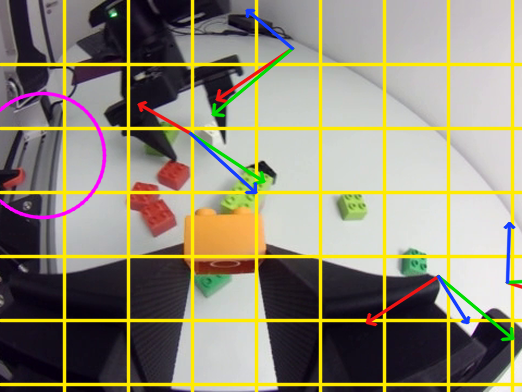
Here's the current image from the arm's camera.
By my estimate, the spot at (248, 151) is 0.376 meters from the camera.
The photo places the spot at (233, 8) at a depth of 1.182 meters.
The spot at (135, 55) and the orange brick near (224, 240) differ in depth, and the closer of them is the orange brick near (224, 240).
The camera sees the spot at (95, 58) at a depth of 0.582 meters.
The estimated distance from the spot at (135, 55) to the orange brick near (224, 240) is 0.185 meters.
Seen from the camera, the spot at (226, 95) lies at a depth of 0.234 meters.
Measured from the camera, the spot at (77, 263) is 0.216 meters away.
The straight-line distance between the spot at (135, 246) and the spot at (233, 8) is 1.508 meters.
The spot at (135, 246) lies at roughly 0.248 meters from the camera.
